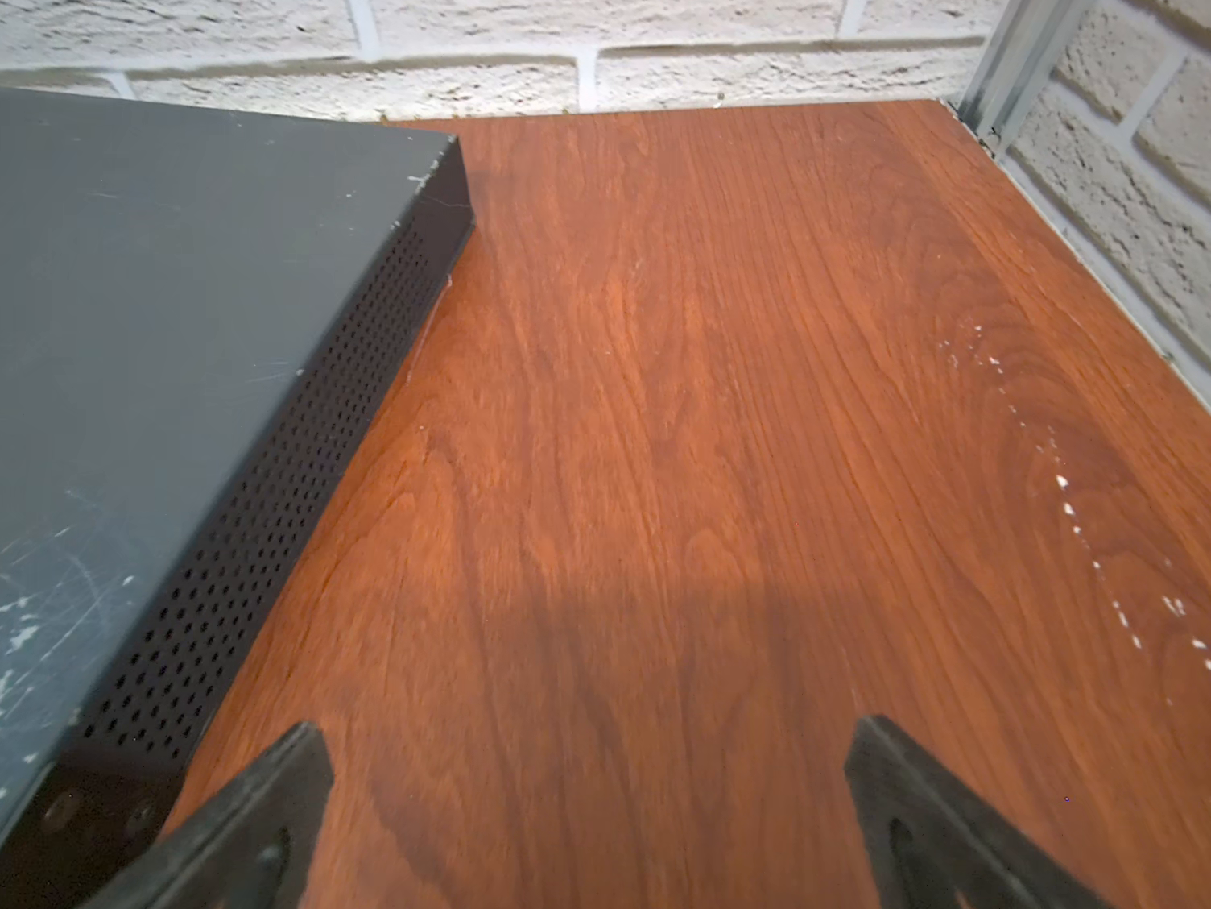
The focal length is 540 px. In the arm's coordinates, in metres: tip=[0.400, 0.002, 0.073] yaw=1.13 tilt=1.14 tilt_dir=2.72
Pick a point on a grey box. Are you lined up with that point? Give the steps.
Grey box: at (55, 346)
Going straight down, the gripper lands at: (609, 809)
Gap right in the image ≈ -0.174 m
Gap up in the image ≈ 0.109 m
Image right, in the arm's axes = (cos(yaw), sin(yaw)) = (cos(1.13), sin(1.13)) = (0.427, 0.904)
Image up, in the arm's axes = (-sin(yaw), cos(yaw)) = (-0.904, 0.427)
Move = gap right × image right + gap up × image up = -0.174 × (0.427, 0.904) + 0.109 × (-0.904, 0.427) = (-0.173, -0.111) m
Target = tip + move = (0.400, 0.002) + (-0.173, -0.111) = (0.227, -0.109) m
Distance to move = √((-0.173)² + (-0.111)²) = 0.206 m
Lined up (within 0.02 m)? 0.206 ≥ 0.02, so no
